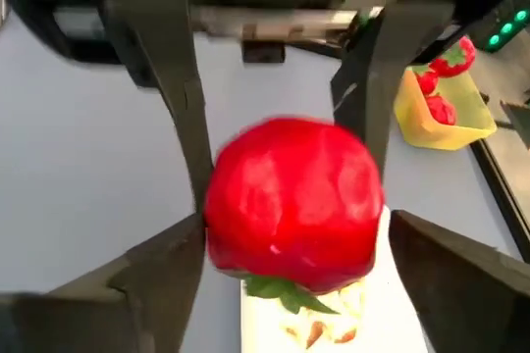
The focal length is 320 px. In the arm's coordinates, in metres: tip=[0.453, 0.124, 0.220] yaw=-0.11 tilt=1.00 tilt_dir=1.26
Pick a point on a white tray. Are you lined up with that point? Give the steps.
White tray: pixel (391, 328)
Where the gripper would land if lowered vertically: (294, 230)
Error right in the image ~ 0.183 m
Error up in the image ~ 0.007 m (measured parallel to the ground, though from here the point appears below the landing spot)
Image right, in the arm's axes = (cos(yaw), sin(yaw)) = (cos(-0.11), sin(-0.11)) = (0.994, -0.110)
Image up, in the arm's axes = (-sin(yaw), cos(yaw)) = (0.110, 0.994)
Move = error right * image right + error up * image up = 0.183 * (0.994, -0.110) + 0.007 * (0.110, 0.994) = (0.183, -0.013) m
Target = tip + move = (0.453, 0.124) + (0.183, -0.013) = (0.636, 0.111) m
Distance to move = sqrt(0.183**2 + (-0.013)**2) = 0.183 m
Lined up (within 0.02 m)? 0.183 >= 0.02, so no
